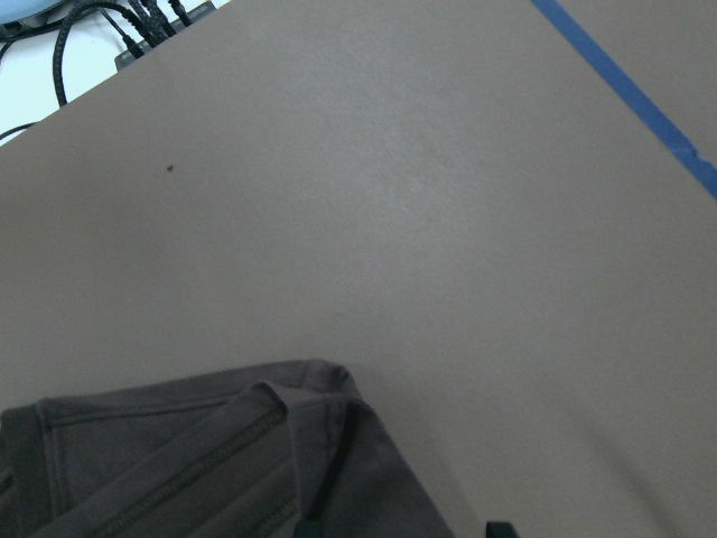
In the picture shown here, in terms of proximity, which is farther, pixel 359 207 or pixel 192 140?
pixel 192 140

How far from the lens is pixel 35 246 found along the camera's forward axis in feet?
0.925

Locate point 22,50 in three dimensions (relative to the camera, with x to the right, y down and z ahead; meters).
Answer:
(-0.300, -0.193, 0.458)

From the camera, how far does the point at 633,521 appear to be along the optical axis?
201 mm

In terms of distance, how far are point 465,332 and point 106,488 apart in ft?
0.585

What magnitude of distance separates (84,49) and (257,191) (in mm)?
260

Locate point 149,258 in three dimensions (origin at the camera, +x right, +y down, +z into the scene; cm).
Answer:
(-10.9, -0.5, 26.9)

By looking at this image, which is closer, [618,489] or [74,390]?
[618,489]

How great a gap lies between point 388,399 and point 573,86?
0.178 metres

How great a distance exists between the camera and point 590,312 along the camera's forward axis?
0.226m

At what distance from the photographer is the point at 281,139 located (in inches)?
10.89

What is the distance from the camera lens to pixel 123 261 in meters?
0.270

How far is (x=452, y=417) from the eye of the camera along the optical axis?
0.730 feet

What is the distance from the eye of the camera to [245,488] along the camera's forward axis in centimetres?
22.6

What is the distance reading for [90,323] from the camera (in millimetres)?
263

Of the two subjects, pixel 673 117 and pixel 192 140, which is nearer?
pixel 673 117

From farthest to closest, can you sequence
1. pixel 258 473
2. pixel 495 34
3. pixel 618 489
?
pixel 495 34
pixel 258 473
pixel 618 489

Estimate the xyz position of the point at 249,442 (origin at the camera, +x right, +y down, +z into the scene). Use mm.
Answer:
(-49, 78, 231)

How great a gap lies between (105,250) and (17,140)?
0.100 meters

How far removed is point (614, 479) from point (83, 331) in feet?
0.831

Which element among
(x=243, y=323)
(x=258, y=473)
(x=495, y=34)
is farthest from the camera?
(x=495, y=34)

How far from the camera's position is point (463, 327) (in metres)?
0.233
